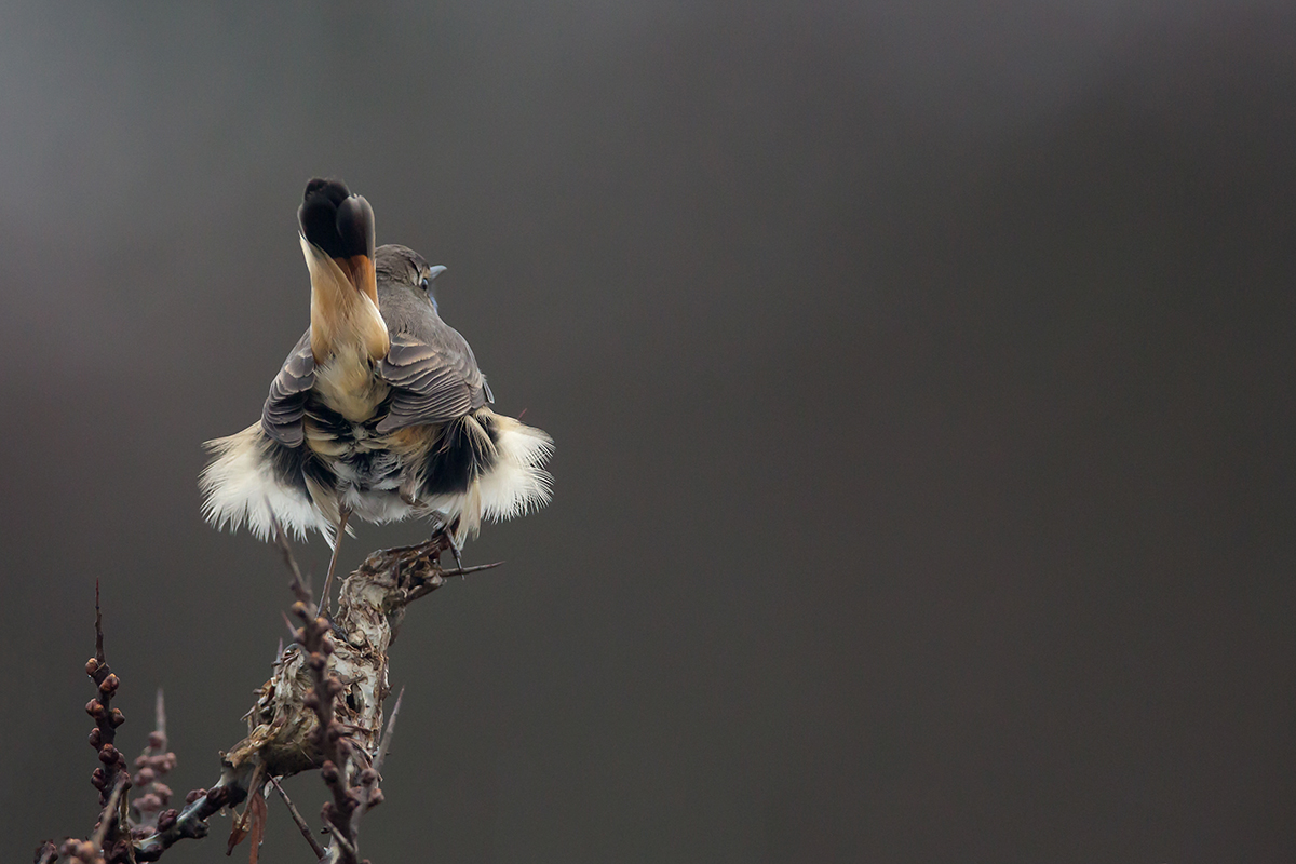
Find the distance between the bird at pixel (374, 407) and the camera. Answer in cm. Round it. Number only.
30
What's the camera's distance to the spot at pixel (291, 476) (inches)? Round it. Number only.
13
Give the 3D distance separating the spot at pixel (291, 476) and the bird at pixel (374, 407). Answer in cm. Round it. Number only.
4
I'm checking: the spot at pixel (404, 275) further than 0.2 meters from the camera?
yes
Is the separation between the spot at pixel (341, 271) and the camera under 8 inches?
no
